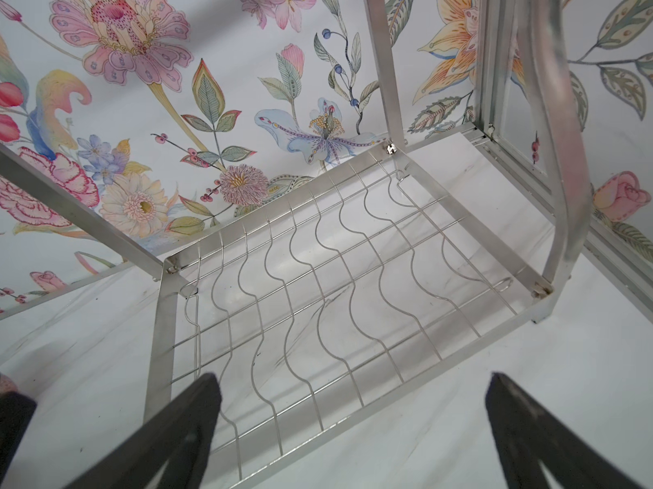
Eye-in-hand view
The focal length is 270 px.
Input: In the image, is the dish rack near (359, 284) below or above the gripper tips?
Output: above
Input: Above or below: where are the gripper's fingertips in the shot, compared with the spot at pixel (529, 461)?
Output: above
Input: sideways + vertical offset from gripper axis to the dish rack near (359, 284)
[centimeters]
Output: right: 1.4, down: 12.5
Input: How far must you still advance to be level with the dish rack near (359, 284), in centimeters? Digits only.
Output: 22.1
